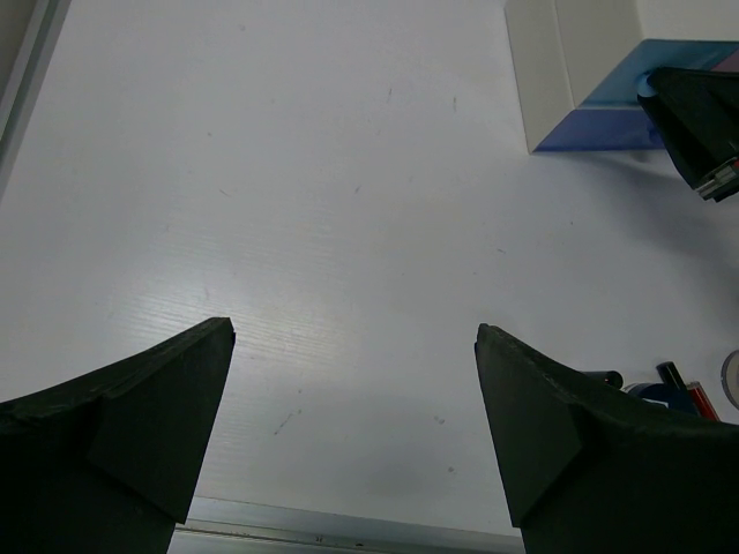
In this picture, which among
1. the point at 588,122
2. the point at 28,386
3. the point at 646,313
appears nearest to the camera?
the point at 28,386

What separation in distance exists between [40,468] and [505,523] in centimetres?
37.9

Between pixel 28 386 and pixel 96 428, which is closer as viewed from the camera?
pixel 96 428

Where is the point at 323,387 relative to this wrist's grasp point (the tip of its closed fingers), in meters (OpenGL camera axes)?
(-0.031, -0.070, -0.220)

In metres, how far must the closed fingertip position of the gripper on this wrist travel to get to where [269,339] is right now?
0.237

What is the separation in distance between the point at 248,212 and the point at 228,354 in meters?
0.262

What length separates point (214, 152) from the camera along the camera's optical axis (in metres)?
0.399

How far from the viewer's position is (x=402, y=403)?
0.374 meters

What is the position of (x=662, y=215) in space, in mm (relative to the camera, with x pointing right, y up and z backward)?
(286, 65, -439)

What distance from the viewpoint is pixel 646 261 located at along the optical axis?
427mm

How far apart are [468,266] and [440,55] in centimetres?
21.5

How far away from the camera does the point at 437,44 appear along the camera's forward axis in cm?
45.0

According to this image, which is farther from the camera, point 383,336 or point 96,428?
point 383,336

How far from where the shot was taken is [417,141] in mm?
425

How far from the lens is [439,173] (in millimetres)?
421

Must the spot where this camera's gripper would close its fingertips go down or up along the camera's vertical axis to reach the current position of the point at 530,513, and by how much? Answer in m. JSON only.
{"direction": "down", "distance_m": 0.034}

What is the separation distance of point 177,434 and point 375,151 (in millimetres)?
349

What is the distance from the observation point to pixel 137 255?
14.69 inches

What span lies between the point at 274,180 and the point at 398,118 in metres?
0.132

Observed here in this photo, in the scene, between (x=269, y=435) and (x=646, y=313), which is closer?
(x=269, y=435)

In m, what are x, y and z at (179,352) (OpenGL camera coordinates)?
(-0.047, -0.018, -0.111)

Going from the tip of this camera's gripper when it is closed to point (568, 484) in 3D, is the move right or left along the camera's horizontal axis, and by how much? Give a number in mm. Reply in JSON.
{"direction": "right", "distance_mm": 42}

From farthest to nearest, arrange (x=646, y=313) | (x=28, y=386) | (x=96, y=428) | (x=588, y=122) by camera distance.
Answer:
(x=646, y=313), (x=588, y=122), (x=28, y=386), (x=96, y=428)

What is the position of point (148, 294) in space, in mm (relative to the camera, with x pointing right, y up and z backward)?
(-180, -11, -368)

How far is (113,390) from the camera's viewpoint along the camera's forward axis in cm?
8.5

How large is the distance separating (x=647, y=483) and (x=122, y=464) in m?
0.088

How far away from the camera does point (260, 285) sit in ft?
1.247
